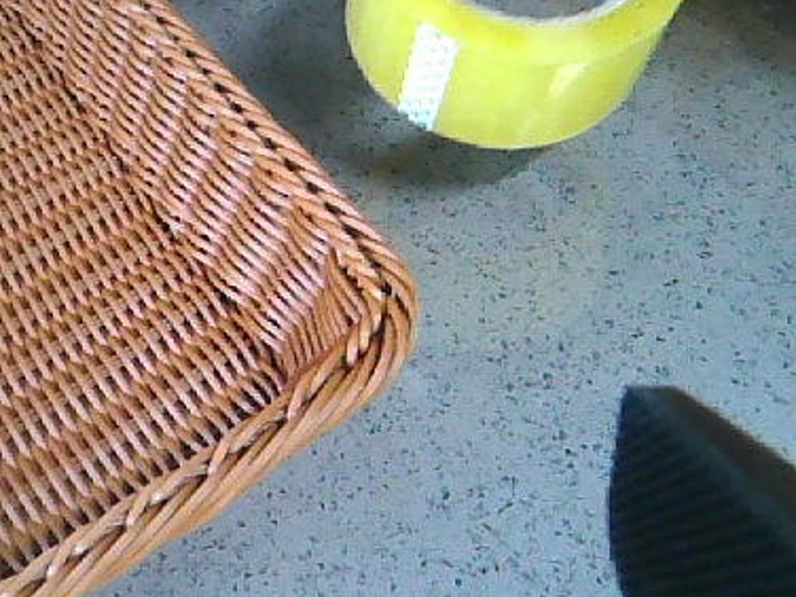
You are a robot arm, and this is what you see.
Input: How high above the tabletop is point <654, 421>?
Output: ~8.7 inches
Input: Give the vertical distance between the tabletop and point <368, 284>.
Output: ~2.6 inches
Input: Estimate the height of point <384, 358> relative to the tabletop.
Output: ~2.5 inches
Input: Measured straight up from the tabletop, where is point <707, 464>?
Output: ~8.9 inches
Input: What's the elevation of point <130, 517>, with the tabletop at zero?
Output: ~2.6 inches
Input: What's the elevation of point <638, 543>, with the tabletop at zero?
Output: ~8.3 inches
